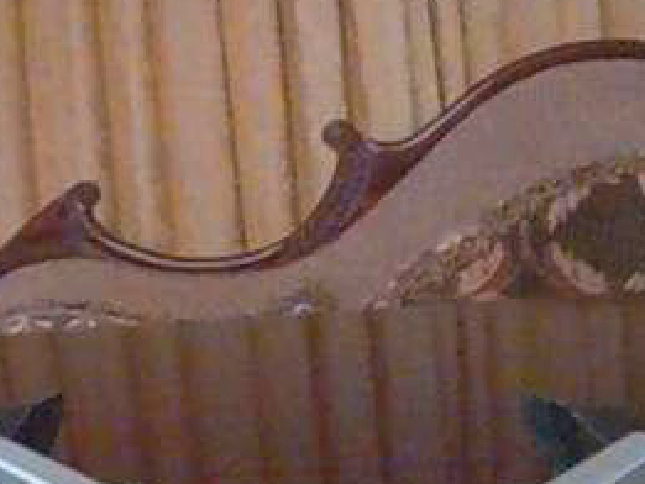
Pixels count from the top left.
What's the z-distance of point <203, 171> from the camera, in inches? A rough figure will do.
100 inches
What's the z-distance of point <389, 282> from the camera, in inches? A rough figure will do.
70 inches
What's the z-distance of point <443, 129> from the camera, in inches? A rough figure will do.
78 inches
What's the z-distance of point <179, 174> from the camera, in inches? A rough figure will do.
100 inches
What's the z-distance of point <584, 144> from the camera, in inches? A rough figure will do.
74 inches
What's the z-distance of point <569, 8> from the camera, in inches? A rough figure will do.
97 inches
